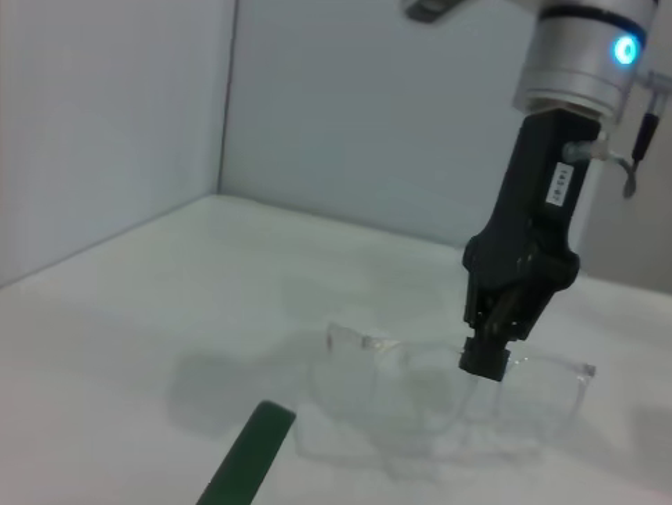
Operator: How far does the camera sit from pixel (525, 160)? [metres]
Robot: Looks like 0.47m.
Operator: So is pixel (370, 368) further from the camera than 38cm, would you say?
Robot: Yes
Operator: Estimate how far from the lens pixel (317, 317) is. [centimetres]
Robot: Approximately 66cm.
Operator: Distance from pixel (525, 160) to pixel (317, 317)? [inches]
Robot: Around 9in, point to point.
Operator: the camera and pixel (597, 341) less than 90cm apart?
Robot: Yes
